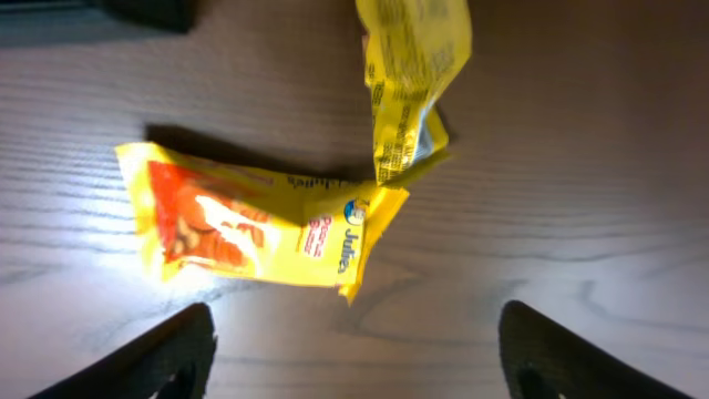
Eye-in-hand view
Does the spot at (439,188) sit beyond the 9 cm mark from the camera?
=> Yes.
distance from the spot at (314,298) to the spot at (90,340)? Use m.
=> Looks like 0.121 m.
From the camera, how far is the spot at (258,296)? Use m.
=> 0.202 m from the camera.
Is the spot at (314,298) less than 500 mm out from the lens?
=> Yes.
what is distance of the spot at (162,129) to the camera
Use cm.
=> 16.0 cm from the camera.
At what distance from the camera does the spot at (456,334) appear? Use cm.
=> Roughly 24.5 cm.
